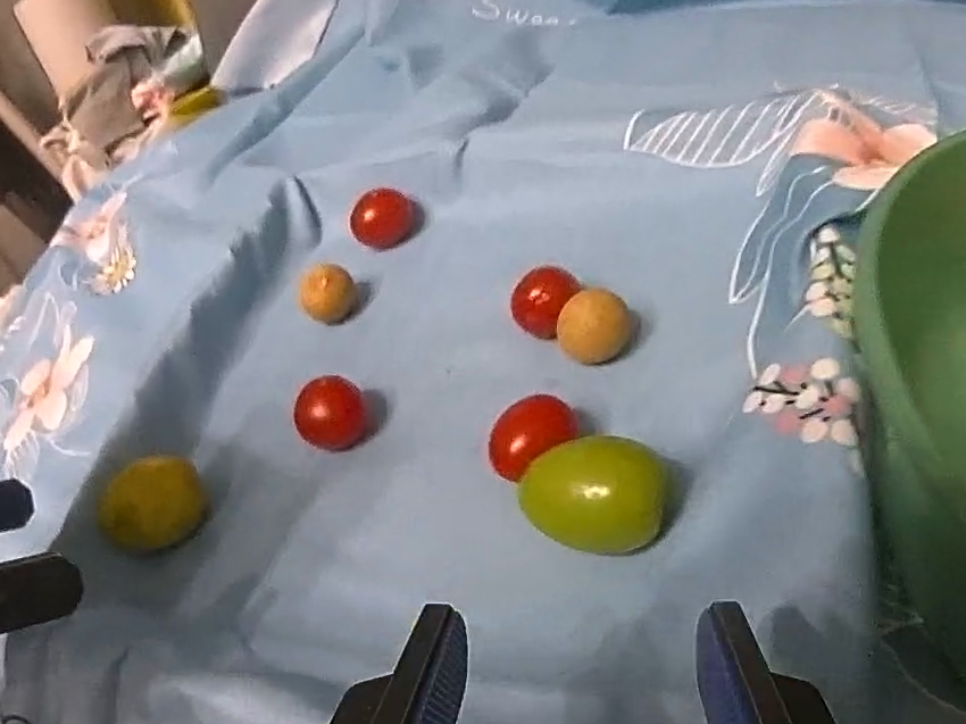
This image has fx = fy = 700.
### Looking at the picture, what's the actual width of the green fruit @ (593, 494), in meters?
0.041 meters

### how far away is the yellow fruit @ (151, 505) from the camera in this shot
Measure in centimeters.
22.3 centimeters

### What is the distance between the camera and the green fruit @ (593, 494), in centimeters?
18.3 centimeters

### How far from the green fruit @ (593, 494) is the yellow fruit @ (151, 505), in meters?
0.169 meters

